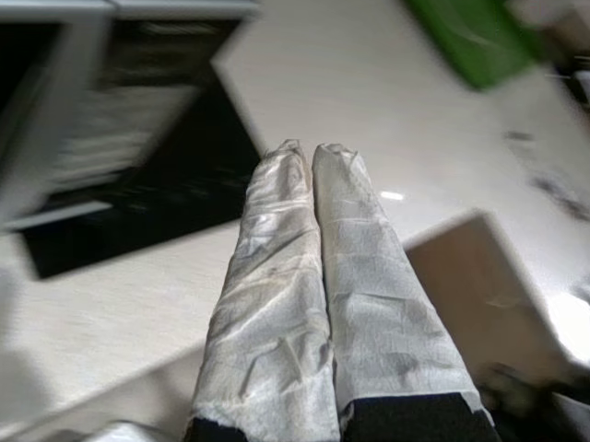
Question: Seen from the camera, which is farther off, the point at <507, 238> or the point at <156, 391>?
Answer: the point at <507, 238>

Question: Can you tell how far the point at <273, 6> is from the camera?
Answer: 86.7 centimeters

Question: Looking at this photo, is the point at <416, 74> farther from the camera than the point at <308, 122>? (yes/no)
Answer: yes

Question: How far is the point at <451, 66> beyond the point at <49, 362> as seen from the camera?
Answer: 67.9 centimeters

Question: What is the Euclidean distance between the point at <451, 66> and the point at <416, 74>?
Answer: 13.6 centimeters

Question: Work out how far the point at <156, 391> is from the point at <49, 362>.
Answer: 9.6 centimeters

